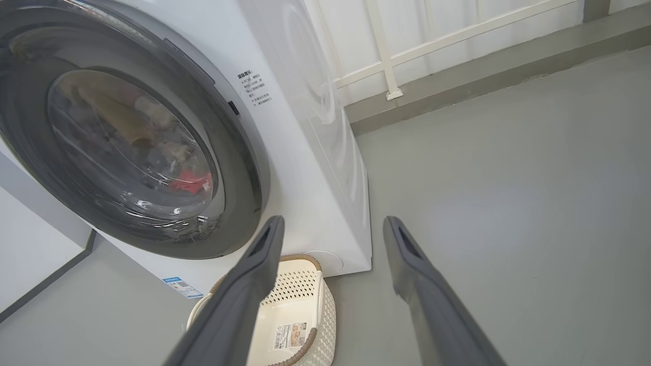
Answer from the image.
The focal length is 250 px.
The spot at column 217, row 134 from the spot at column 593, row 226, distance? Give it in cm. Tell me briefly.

Straight line: 73.3 cm.

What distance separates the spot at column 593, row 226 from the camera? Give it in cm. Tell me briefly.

48.7 cm or so.

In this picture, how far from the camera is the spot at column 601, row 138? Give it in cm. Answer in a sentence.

The depth is 63.6 cm.

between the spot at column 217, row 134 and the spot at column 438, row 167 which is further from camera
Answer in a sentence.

The spot at column 438, row 167 is farther.

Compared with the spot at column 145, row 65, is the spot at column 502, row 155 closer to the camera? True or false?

false

